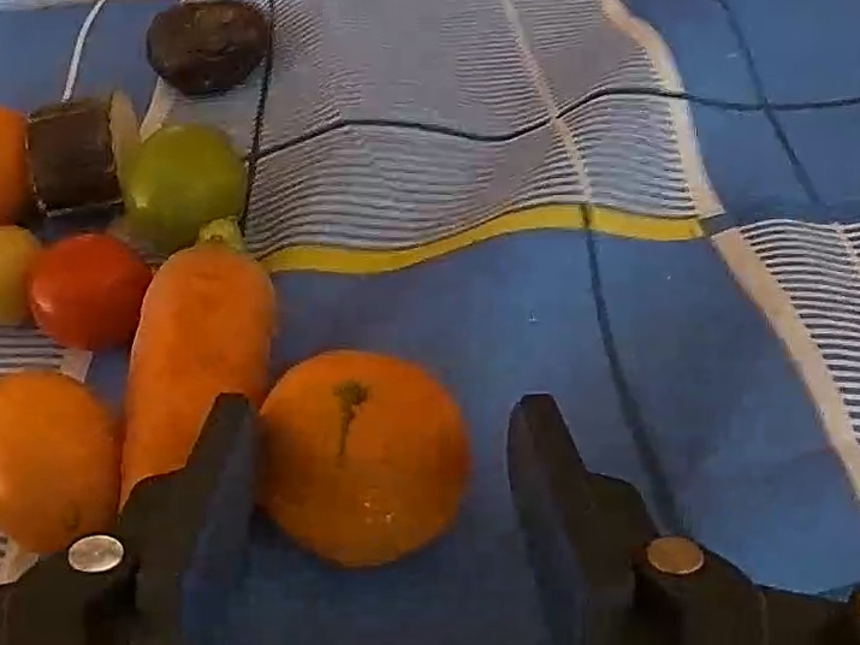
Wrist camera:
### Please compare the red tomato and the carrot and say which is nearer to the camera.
the carrot

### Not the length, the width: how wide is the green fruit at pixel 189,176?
3.2 centimeters

